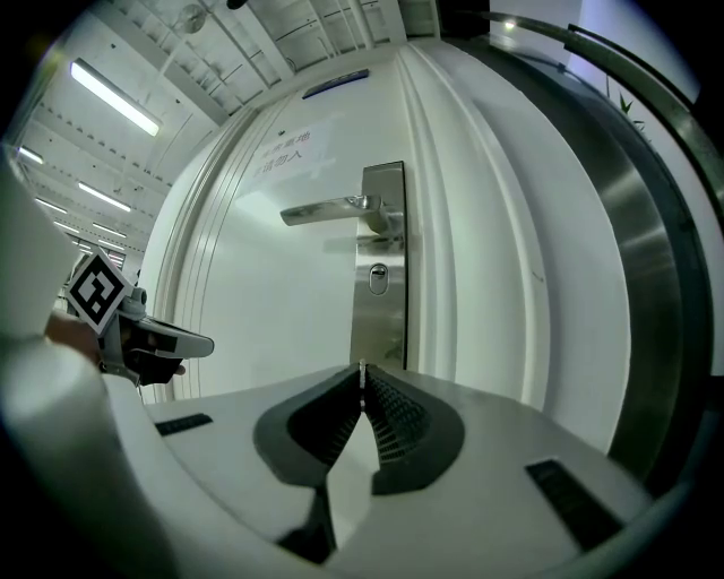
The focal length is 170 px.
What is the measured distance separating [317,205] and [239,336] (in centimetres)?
28.6

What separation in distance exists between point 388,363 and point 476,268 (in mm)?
142

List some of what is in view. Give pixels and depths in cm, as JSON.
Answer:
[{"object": "key", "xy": [362, 373], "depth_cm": 10.1}, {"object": "lock plate", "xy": [379, 297], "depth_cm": 21.1}]

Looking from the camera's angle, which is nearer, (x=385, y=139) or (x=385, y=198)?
(x=385, y=198)

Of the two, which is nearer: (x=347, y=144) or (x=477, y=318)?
(x=477, y=318)

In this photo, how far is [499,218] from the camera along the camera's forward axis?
0.145 m

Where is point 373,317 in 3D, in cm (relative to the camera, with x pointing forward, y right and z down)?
(20.8, 1.2, 4.0)

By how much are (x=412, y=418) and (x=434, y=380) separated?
0.373 ft

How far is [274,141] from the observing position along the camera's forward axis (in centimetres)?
43.3

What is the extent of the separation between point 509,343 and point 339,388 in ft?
0.490

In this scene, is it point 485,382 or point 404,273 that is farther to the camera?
point 404,273

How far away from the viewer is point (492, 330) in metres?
0.134

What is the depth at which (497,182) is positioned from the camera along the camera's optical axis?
0.149 m

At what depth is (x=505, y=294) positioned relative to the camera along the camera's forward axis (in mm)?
133

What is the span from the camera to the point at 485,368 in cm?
12.9

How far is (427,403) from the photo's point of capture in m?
0.063

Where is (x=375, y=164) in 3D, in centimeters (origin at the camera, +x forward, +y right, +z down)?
(27.0, 1.9, -21.7)

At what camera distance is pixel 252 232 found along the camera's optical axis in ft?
1.094
